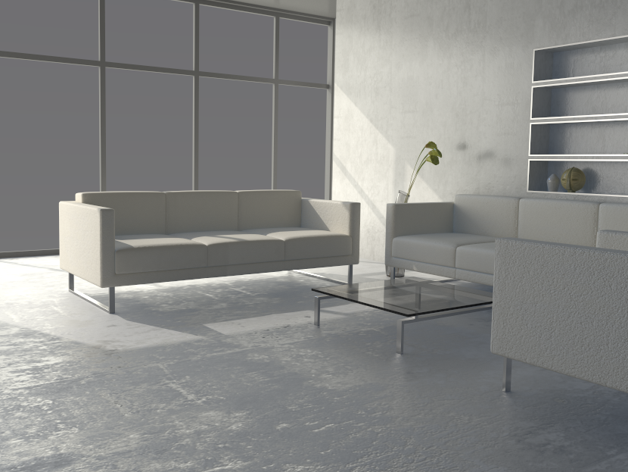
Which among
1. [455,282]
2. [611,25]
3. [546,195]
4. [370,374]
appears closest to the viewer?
[370,374]

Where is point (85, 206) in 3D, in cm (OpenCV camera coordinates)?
(-133, -17, 386)

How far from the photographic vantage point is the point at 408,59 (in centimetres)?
563

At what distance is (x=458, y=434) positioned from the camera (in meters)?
2.19

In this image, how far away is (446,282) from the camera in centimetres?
503

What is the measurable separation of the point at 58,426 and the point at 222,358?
0.90 meters

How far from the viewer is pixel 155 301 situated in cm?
411

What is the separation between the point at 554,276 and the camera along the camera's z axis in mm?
2330

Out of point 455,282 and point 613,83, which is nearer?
point 613,83

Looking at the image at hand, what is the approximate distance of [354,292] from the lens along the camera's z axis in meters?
3.55

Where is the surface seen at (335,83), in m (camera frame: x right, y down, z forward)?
(0.21, -1.46, 6.42)

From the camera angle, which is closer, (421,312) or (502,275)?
(502,275)

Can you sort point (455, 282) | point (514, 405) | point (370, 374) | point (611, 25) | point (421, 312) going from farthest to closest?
point (455, 282)
point (611, 25)
point (421, 312)
point (370, 374)
point (514, 405)

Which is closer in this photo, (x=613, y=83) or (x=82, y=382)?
(x=82, y=382)

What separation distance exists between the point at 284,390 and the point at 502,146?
305 cm

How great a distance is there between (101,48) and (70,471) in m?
5.00

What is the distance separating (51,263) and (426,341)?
3.52 metres

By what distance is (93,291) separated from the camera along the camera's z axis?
4376mm

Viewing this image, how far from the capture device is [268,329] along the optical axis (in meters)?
3.49

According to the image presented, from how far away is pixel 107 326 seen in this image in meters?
3.47

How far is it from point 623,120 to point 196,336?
290 centimetres

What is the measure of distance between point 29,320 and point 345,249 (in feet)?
6.93

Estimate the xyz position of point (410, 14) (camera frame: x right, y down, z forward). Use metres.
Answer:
(0.80, -1.85, 5.58)
